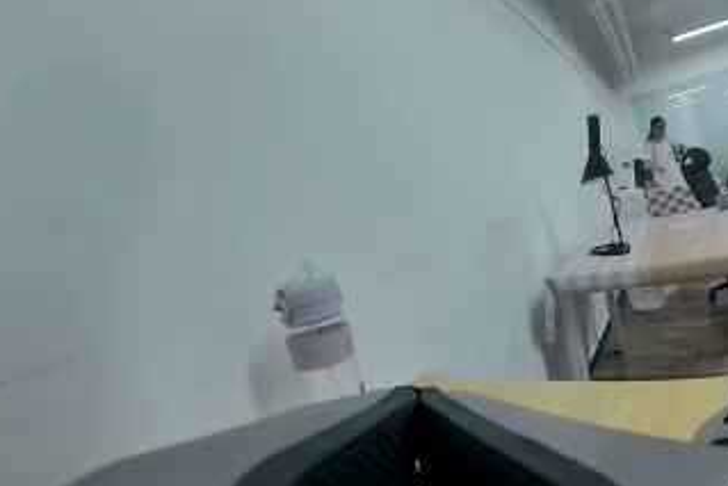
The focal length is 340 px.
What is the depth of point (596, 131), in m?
1.188
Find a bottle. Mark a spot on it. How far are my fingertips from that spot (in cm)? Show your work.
Where the fingertips would meet: pixel (437, 376), depth ≈ 11.0 cm
Bottle: pixel (309, 304), depth ≈ 39.8 cm
Ahead = object depth - fingertip depth = 39.8 - 11.0 = 28.8 cm
Right of the fingertips ≈ -13.3 cm
Down from the fingertips ≈ 5.1 cm
Distance = sqrt(ahead^2 + right^2 + down^2) = sqrt(28.8^2 + (-13.3)^2 + 5.1^2) = 32.1 cm
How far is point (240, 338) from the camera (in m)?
0.457
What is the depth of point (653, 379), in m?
1.489
